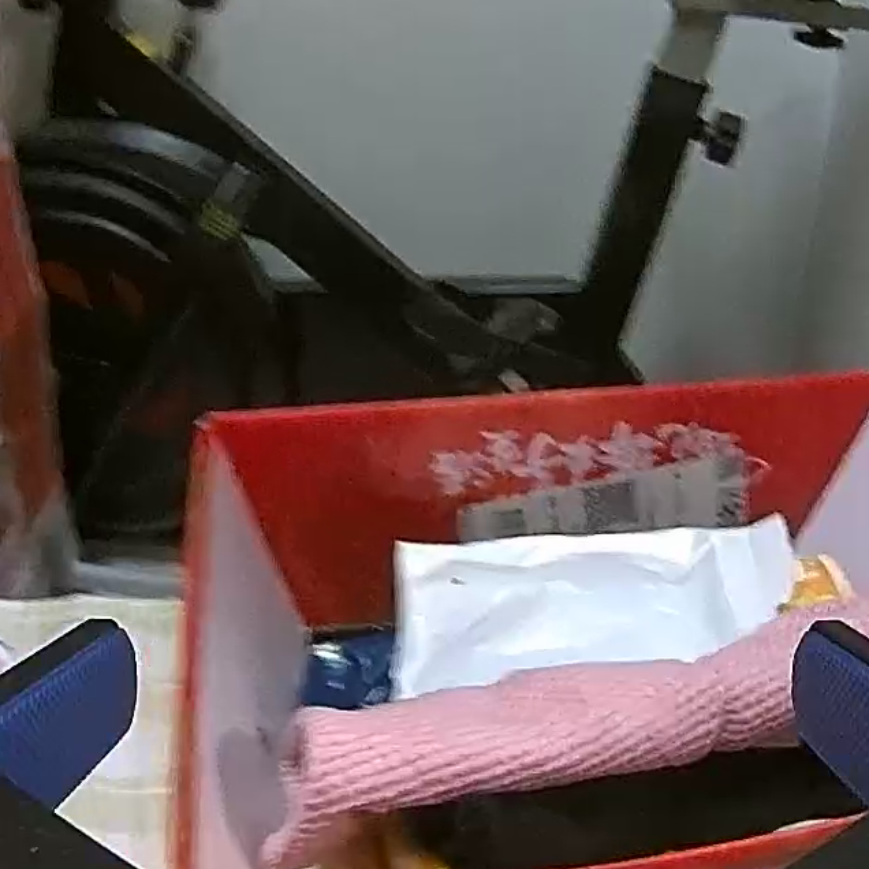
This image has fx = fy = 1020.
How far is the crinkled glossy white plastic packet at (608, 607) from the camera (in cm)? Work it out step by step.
Real size ≈ 15.3 cm
Edges: (395, 622), (789, 595)
Apparent size = √((789 - 395)² + (622 - 595)²) = 395 px
Depth = focal length × real size / apparent size = 1020 × 15.3 / 395 = 39.5 cm
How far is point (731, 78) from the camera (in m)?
1.204
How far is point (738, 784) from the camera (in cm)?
28.4
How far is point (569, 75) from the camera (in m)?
1.217
